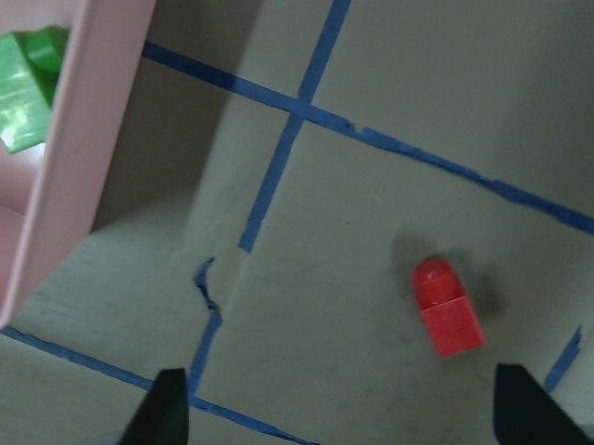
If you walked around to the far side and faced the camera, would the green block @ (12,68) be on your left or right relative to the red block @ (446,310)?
right
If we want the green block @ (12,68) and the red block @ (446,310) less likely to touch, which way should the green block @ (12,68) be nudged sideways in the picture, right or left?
left
